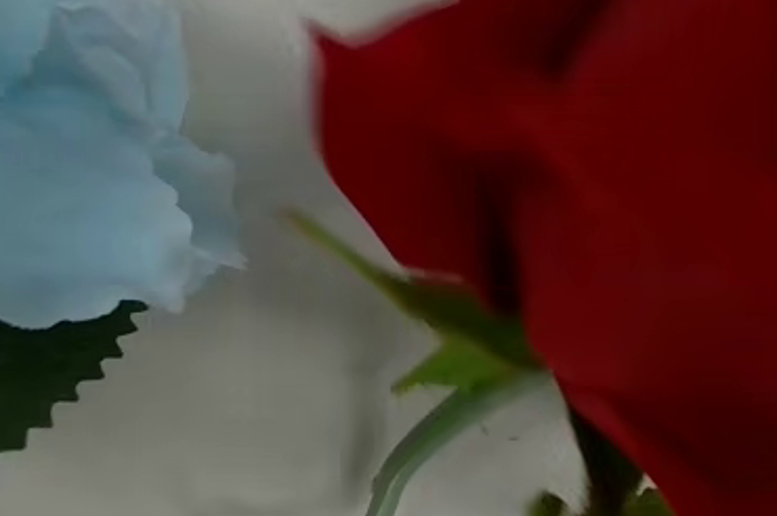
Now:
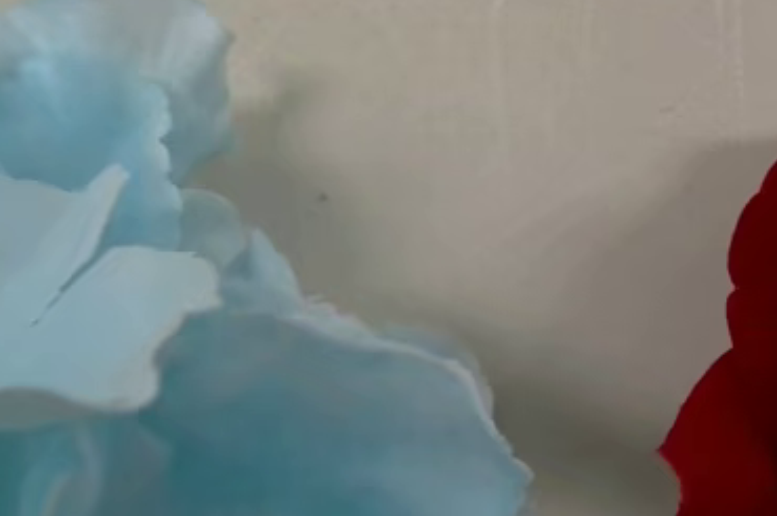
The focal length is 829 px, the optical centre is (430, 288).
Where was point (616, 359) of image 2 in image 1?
out of view
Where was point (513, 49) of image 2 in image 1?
out of view
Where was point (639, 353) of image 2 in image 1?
out of view
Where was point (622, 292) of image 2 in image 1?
out of view
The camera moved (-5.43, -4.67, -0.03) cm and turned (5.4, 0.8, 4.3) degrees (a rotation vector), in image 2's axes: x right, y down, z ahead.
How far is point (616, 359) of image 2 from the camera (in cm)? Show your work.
In image 1: out of view, so can't triangulate
Depth by eye ≈ 11.9 cm
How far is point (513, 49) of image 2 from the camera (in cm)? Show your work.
In image 1: out of view, so can't triangulate
Depth by eye ≈ 11.2 cm
